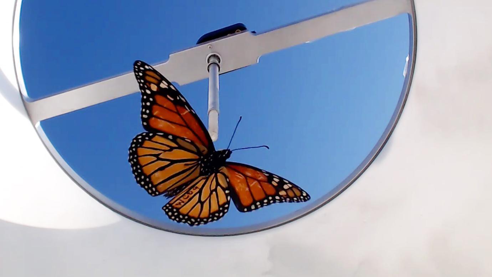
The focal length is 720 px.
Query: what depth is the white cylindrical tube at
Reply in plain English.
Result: Maybe 31.1 cm.
